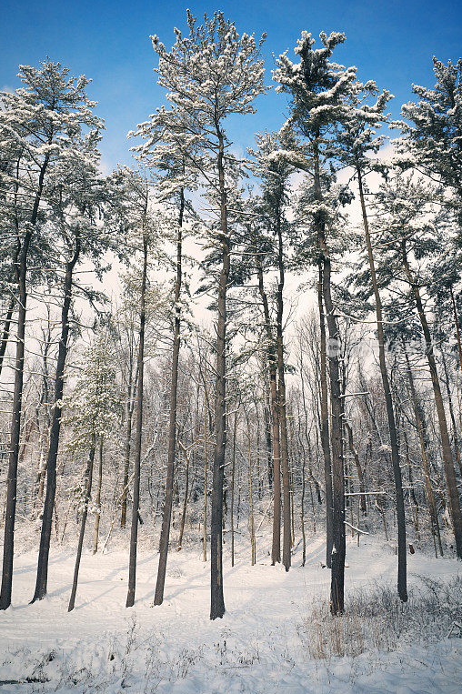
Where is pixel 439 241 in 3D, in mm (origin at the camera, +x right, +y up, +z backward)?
(9992, 5048, -17177)

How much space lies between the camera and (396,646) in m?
6.66

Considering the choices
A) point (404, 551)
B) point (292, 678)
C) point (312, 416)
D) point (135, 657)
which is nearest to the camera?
point (292, 678)

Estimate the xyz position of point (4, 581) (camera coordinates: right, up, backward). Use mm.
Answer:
(-7425, -7678, -11531)

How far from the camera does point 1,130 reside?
12425 millimetres

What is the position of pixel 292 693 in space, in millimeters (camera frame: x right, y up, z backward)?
(917, -5192, -5331)

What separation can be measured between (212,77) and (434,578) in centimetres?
2026

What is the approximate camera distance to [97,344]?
14.5m

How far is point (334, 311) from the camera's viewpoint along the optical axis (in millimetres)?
11237

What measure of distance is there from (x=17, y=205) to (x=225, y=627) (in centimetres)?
1612

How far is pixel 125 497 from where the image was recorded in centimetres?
2371

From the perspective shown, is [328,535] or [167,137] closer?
[167,137]

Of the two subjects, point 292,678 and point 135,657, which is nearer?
point 292,678

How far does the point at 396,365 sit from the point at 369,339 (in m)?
5.05

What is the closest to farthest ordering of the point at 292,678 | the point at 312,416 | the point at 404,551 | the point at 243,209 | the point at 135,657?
1. the point at 292,678
2. the point at 135,657
3. the point at 404,551
4. the point at 243,209
5. the point at 312,416

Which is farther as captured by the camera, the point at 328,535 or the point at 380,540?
the point at 380,540

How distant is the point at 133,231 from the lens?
14765 mm

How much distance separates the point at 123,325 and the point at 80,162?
6335 mm

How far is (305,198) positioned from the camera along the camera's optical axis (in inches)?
574

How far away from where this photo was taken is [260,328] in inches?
657

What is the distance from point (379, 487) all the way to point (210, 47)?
101 ft

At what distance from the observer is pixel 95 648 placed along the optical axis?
24.2ft

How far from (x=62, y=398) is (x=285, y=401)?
394 inches
